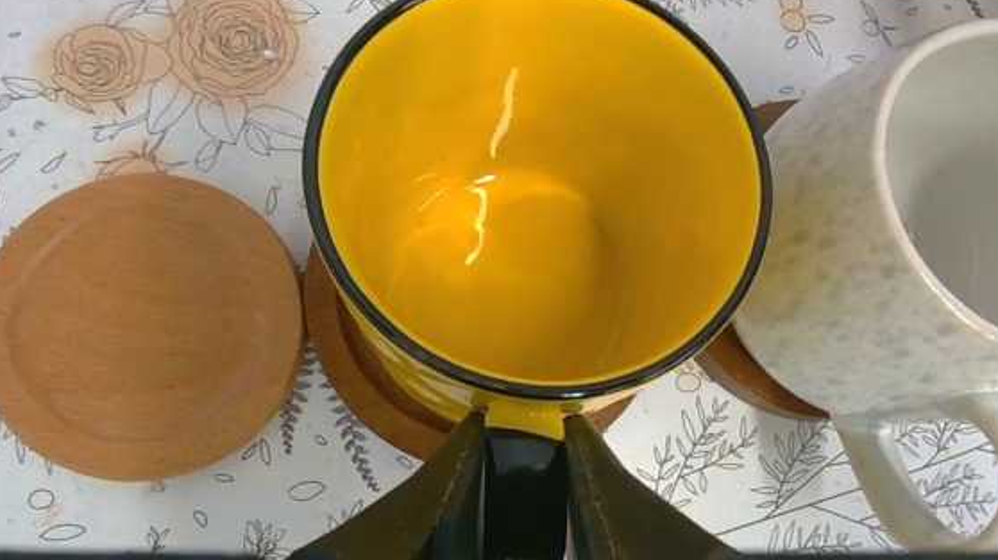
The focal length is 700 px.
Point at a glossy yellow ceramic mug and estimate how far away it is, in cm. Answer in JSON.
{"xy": [539, 181], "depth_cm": 18.9}
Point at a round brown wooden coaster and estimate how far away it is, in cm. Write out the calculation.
Location: (136, 333)
Opposite edges: (125, 176), (150, 479)
Apparent size = √((150 - 125)² + (479 - 176)²) = 304 px
True size ≈ 8.9 cm
Distance = focal length · true size / apparent size = 700 · 8.9 / 304 = 20.5 cm
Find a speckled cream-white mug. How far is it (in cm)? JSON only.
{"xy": [932, 287], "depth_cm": 13.7}
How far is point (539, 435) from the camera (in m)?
0.133
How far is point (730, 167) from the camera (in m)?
0.142
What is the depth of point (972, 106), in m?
0.174
